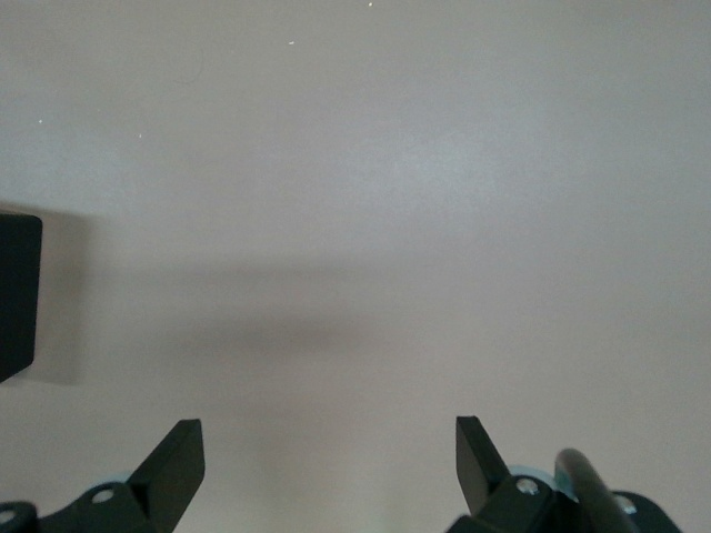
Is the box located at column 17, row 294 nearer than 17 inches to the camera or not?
no
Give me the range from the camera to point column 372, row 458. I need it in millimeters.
Point column 372, row 458 has a depth from the camera of 639 millimeters.
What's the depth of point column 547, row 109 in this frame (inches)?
The camera is separated from point column 547, row 109 by 22.5 inches.
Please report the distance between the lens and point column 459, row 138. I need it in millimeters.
In this image, the depth of point column 459, row 138 is roughly 578 millimeters.
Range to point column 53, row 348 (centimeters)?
Along the camera's viewing axis, point column 53, row 348 is 62.7 centimeters out.
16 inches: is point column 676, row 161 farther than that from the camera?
yes
